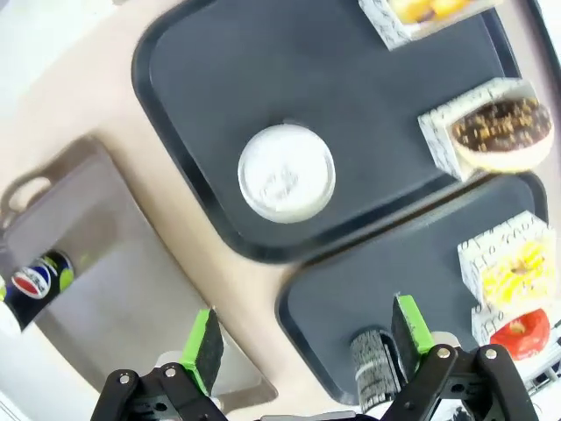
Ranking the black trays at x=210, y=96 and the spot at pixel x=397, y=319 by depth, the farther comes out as the black trays at x=210, y=96.
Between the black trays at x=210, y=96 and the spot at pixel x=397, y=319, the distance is 9 inches.
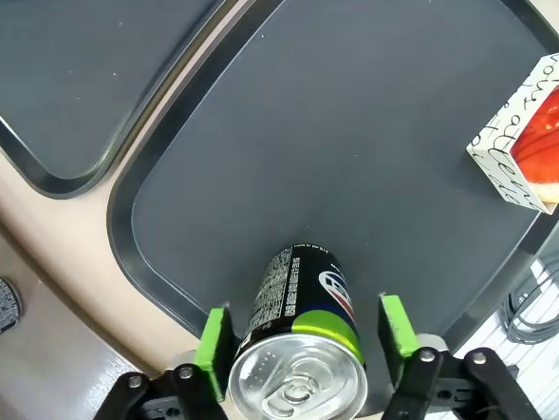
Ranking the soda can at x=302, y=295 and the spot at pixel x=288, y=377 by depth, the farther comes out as the soda can at x=302, y=295.
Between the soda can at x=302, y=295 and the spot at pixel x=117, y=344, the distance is 8 inches.
